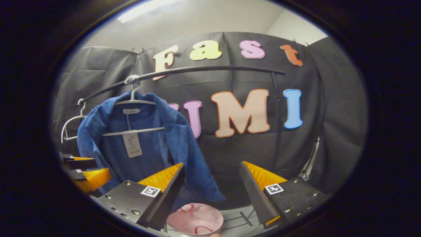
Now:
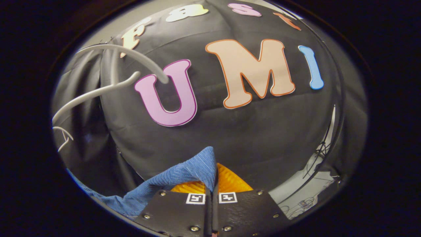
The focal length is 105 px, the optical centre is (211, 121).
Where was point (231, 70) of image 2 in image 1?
[223, 114]
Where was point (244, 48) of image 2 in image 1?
[235, 99]
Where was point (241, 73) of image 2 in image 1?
[229, 117]
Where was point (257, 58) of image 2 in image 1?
[242, 107]
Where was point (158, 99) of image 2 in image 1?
hidden
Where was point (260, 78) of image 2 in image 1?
[241, 120]
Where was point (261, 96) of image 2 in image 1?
[241, 132]
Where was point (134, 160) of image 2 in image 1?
hidden
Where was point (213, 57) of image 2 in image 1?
[215, 103]
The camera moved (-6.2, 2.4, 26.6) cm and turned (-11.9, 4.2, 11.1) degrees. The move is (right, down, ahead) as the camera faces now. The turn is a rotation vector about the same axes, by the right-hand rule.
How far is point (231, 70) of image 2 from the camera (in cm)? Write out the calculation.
Same point in image 1: (223, 114)
Lens distortion: too large to triangulate
Depth by eye ~ 32.9 cm
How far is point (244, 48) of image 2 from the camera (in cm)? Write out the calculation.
Same point in image 1: (235, 99)
Lens distortion: too large to triangulate
Depth by eye ~ 29.4 cm
